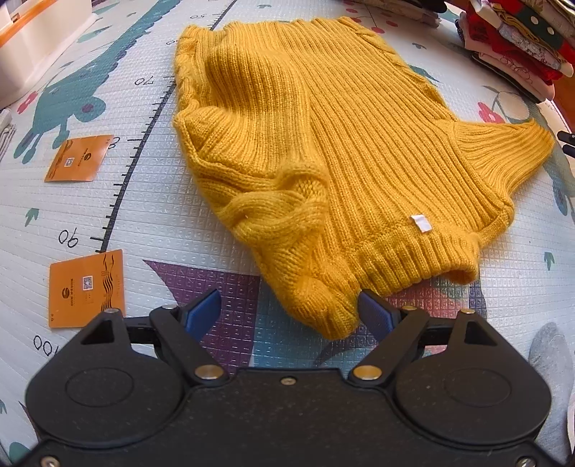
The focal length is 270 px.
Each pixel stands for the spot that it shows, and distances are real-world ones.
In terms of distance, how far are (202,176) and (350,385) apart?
0.475ft

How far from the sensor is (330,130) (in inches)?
8.14

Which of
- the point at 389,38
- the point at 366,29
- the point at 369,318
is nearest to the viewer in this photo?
the point at 369,318

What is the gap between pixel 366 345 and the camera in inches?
6.31

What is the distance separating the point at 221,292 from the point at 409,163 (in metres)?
0.174

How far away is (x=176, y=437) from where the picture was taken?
3.8cm

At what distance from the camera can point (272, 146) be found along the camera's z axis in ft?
0.552

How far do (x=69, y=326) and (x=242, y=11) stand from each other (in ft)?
1.637

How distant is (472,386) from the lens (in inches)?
1.82

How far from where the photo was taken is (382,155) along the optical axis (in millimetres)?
201

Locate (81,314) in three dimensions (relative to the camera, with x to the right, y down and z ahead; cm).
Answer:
(-16.1, 6.4, 15.4)

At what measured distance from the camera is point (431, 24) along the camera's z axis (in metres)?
0.375

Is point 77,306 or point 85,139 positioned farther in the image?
point 85,139

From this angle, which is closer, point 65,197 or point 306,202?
point 306,202

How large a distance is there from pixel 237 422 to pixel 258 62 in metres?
0.231

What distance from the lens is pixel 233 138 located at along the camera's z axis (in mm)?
171

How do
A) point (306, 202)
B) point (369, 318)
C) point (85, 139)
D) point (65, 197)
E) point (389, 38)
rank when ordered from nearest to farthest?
point (369, 318), point (306, 202), point (65, 197), point (85, 139), point (389, 38)

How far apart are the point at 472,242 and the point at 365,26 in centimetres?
38.9

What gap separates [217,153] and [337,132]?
0.101m

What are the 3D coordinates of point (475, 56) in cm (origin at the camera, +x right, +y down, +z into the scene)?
(33.8, -31.7, 31.7)

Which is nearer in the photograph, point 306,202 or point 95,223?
point 306,202

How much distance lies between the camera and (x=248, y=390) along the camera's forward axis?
0.054 m

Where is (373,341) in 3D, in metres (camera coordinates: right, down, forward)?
(0.056, 0.073, 0.162)
